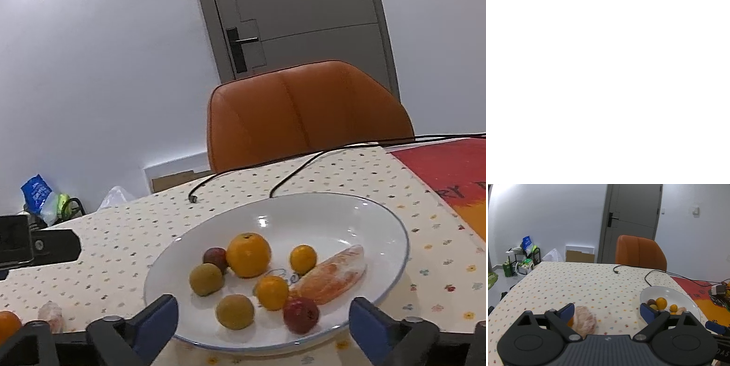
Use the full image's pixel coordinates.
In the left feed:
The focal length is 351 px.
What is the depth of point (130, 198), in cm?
178.0
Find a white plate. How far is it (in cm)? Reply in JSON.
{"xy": [345, 204], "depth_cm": 32.3}
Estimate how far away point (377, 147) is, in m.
0.572
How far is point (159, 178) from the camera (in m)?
1.833
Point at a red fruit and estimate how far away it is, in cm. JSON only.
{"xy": [302, 314], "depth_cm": 22.2}
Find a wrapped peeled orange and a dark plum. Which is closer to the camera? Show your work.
Wrapped peeled orange: pixel (331, 276), depth ≈ 24.8 cm
Dark plum: pixel (215, 258), depth ≈ 30.8 cm
Depths: 24.8 < 30.8
Closer: wrapped peeled orange
